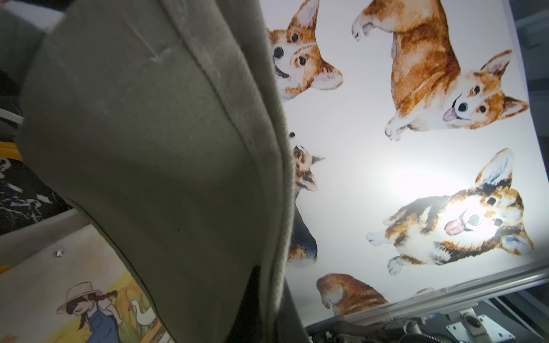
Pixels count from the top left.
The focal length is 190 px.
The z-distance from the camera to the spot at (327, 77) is 49.3 centimetres.
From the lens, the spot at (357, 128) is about 51.6 centimetres away.
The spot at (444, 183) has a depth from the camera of 52.6 centimetres.
